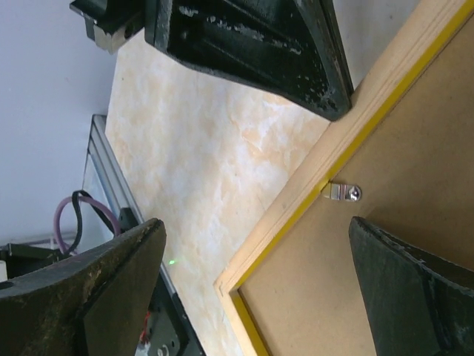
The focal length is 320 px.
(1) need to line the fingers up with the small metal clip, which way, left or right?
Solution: right
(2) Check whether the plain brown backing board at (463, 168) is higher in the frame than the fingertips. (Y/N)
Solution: Y
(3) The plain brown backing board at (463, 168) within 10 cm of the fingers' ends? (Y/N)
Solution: Y
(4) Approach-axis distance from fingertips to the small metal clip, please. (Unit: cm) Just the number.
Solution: 1.6
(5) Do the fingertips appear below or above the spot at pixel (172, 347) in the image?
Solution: above
